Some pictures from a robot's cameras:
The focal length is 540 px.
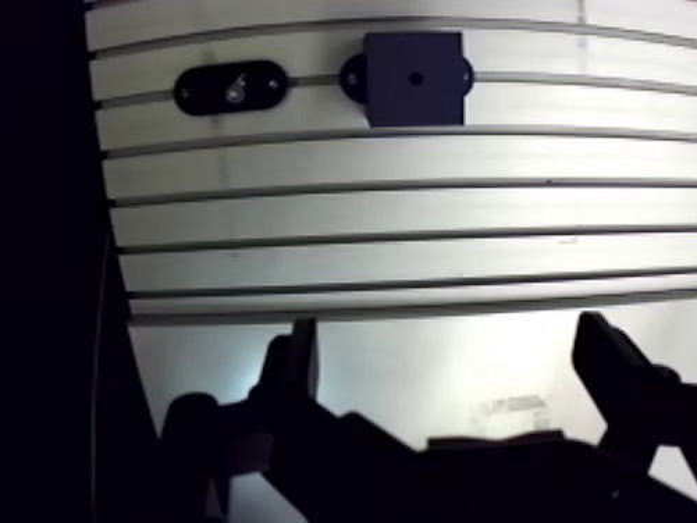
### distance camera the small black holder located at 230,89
0.406 m

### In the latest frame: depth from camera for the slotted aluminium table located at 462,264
0.517 m

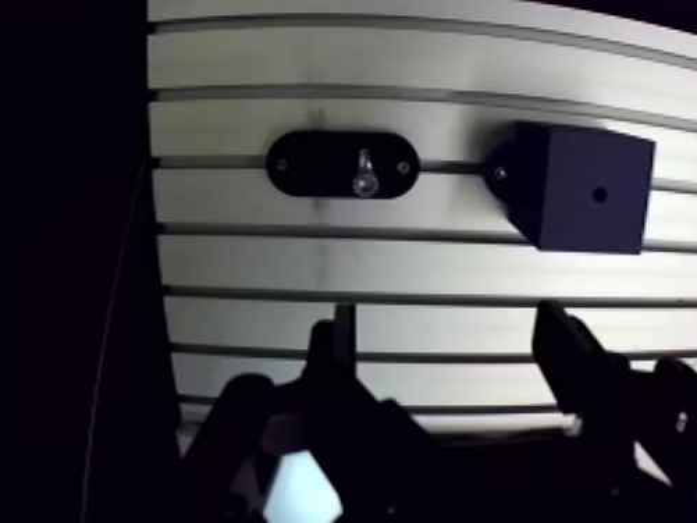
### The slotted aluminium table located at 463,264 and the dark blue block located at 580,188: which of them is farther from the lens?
the slotted aluminium table

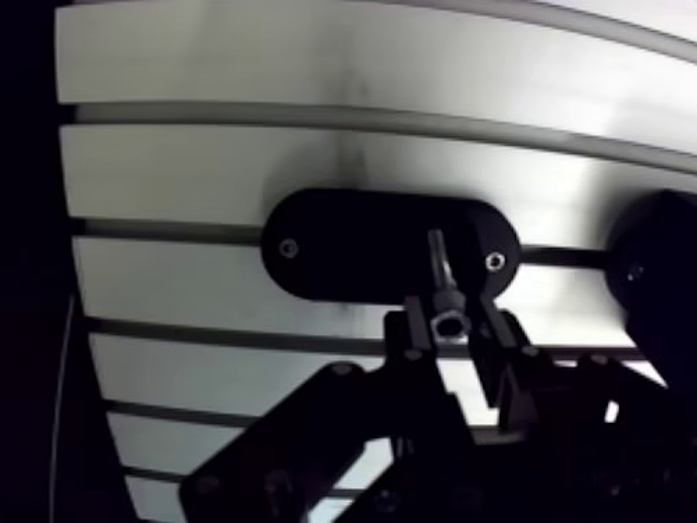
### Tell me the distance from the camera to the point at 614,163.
0.203 m

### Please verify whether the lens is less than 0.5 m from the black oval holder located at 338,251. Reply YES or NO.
YES

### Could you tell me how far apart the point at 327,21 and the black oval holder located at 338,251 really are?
0.088 m

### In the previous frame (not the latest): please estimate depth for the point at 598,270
0.387 m

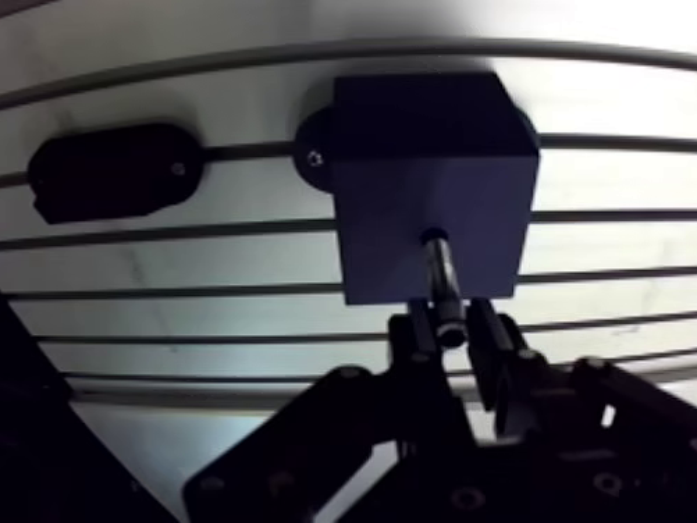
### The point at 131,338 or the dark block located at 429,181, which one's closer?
the dark block located at 429,181

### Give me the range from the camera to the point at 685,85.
0.220 m

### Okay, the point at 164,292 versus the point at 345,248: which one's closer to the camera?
the point at 345,248

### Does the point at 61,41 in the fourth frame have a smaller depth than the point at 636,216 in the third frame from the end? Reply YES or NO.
YES

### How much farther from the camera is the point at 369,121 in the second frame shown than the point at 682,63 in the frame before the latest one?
0.176 m

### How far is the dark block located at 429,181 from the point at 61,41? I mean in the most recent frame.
0.183 m

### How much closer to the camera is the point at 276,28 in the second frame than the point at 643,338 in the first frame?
0.194 m

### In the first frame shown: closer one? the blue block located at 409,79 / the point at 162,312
the blue block located at 409,79

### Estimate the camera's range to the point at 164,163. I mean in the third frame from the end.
0.379 m

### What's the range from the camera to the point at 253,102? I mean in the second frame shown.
0.356 m

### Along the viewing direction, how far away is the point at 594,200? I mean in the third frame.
0.210 m

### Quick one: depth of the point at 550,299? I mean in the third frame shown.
0.229 m

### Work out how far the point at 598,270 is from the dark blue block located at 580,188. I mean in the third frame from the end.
0.117 m

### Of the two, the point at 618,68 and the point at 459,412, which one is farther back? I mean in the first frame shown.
the point at 459,412

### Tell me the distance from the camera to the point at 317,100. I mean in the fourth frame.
0.240 m

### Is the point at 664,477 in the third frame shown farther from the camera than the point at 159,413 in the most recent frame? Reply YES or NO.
NO

